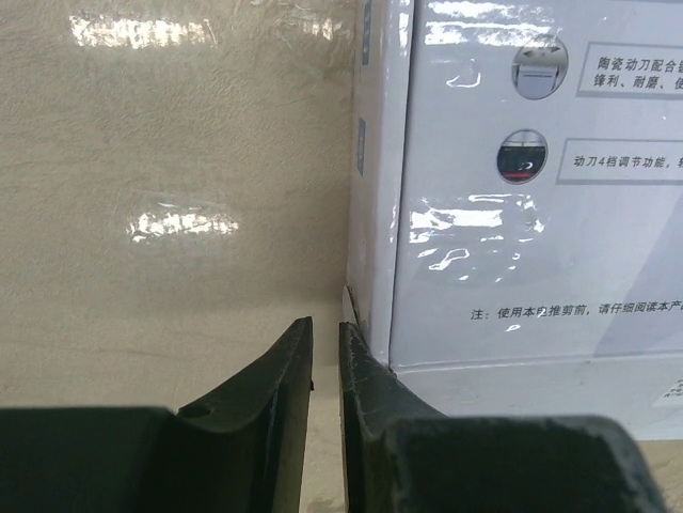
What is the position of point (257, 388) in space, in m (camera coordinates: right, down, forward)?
(-0.019, 0.027, 0.087)

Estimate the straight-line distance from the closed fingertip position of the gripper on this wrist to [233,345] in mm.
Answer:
59

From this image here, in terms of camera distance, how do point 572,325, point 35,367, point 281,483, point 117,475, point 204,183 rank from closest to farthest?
point 117,475 < point 281,483 < point 572,325 < point 204,183 < point 35,367

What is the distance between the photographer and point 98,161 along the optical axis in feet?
0.49

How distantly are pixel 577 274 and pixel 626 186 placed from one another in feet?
0.09

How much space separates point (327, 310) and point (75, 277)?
0.10 meters

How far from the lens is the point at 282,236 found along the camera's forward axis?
0.17 metres

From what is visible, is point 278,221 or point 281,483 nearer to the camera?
point 281,483

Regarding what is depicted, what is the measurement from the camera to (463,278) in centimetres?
11.6

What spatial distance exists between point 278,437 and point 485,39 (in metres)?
0.09

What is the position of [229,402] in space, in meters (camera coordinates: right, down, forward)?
(-0.022, 0.027, 0.078)

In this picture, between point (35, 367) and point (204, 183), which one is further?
point (35, 367)

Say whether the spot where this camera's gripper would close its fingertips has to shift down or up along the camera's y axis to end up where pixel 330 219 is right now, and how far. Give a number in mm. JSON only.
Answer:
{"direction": "up", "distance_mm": 41}

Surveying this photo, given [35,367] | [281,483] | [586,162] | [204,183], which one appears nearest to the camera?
[281,483]

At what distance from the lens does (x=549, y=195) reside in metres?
0.11

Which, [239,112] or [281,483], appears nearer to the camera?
[281,483]

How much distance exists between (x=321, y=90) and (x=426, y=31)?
65 mm

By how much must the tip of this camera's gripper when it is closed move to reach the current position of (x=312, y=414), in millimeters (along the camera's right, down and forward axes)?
(-10, 52, 59)

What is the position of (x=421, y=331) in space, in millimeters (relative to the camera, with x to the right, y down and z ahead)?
(21, 21, 121)

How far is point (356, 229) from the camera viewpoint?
0.14 metres

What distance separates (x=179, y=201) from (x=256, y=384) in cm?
9.5

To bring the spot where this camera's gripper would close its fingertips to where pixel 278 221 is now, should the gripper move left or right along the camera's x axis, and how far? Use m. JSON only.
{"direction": "left", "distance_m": 0.020}

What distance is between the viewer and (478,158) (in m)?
0.10

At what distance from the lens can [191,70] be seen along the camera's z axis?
140 millimetres

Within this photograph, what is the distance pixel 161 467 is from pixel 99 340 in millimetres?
169

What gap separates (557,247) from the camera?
11.5 cm

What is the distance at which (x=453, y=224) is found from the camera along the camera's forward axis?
108 millimetres
